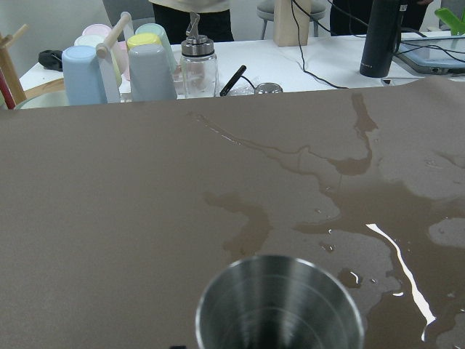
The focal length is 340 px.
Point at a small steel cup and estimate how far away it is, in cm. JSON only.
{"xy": [270, 302], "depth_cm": 18.8}
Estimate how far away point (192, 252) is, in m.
0.267
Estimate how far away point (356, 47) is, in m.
1.040
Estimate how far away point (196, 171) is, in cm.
35.6
